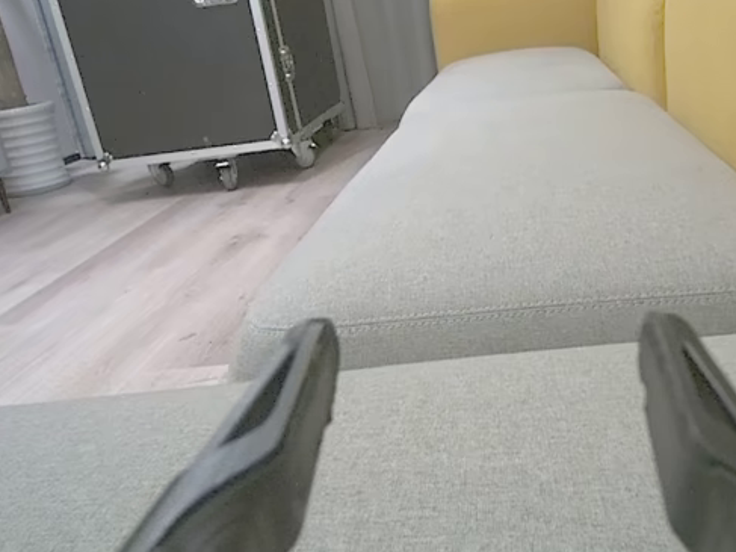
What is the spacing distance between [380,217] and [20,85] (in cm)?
294.8

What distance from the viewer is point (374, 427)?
39.5cm

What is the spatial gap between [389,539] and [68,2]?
274.8cm

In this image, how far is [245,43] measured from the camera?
2.599 m

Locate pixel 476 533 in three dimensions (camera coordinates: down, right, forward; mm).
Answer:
(104, 44, 297)

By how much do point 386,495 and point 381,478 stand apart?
13 mm

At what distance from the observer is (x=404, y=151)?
1203 millimetres

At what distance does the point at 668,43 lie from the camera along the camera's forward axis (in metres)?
1.461

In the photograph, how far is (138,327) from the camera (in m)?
1.669

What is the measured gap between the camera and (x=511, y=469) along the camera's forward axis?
0.334 meters

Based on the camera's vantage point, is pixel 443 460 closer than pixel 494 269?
Yes

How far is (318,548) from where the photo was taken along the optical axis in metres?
0.308

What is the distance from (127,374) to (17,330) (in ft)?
1.519

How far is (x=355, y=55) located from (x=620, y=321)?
10.548 ft

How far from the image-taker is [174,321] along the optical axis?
166.6 centimetres

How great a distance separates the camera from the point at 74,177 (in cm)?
354.1

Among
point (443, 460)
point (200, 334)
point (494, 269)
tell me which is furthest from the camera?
point (200, 334)

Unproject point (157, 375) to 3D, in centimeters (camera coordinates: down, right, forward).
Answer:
(18.3, -37.6, 142.8)

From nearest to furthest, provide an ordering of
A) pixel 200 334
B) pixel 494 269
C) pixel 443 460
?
pixel 443 460, pixel 494 269, pixel 200 334

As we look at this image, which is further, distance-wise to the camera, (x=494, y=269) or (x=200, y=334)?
(x=200, y=334)

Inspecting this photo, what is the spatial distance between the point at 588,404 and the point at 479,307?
26.5cm

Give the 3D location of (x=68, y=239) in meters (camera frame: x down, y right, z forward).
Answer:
(-0.112, -0.922, 2.488)
